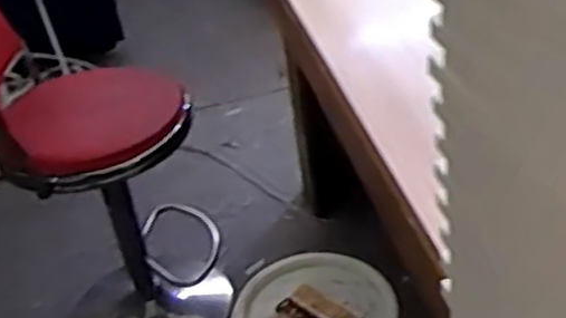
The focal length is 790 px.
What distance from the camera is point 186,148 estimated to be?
90.71 inches

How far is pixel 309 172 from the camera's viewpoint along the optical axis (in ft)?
6.37

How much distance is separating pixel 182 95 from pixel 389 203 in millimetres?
527

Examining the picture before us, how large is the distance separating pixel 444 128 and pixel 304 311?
0.61m

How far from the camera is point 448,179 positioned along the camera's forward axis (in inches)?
24.40

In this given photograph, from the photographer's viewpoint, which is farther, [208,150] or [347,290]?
[208,150]

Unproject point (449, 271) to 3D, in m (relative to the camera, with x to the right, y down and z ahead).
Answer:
(0.145, 0.098, 0.672)

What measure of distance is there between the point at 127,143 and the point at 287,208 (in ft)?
2.17

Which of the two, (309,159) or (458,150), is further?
(309,159)

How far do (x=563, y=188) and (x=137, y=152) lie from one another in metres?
1.02

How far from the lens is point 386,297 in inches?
46.84

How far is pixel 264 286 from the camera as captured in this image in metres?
1.22

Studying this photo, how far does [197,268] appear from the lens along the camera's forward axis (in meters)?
2.04

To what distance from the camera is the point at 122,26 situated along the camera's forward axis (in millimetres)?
2755

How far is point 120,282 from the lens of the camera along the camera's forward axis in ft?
6.59

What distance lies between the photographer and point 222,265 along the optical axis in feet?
6.47

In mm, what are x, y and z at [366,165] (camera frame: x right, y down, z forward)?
(184, 15, 1719)

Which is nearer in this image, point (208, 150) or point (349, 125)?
point (349, 125)

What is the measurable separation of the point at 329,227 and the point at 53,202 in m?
0.69

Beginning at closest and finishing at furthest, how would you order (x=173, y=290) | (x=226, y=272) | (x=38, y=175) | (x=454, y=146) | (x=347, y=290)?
(x=454, y=146) → (x=347, y=290) → (x=38, y=175) → (x=173, y=290) → (x=226, y=272)

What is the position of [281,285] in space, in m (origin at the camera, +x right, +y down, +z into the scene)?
(-0.002, 0.196, 1.220)

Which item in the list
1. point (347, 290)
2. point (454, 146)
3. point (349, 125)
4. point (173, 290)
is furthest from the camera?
point (173, 290)

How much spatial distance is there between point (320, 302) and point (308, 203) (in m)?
0.84
